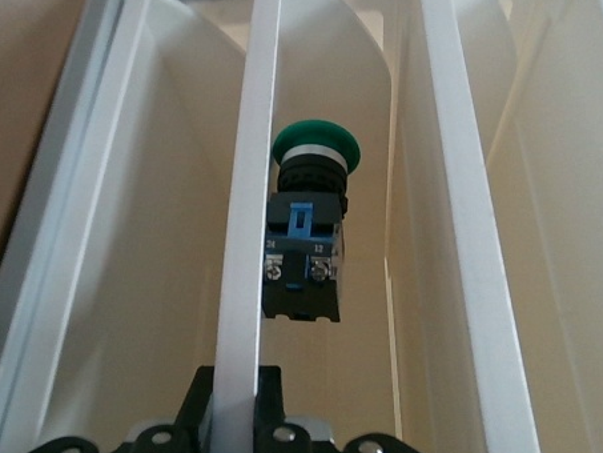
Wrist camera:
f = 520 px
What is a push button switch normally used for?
It is pressed by hand to control an electrical circuit, such as starting a machine.
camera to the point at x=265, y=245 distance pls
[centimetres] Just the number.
17.2
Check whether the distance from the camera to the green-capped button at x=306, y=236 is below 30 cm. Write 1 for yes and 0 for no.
1
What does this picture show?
A push button switch with a green cap and a black body lies in one section of a pale, divided container, with black gripper parts at the bottom edge.
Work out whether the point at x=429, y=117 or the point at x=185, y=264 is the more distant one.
point at x=185, y=264
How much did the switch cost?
Can't tell from the photo.
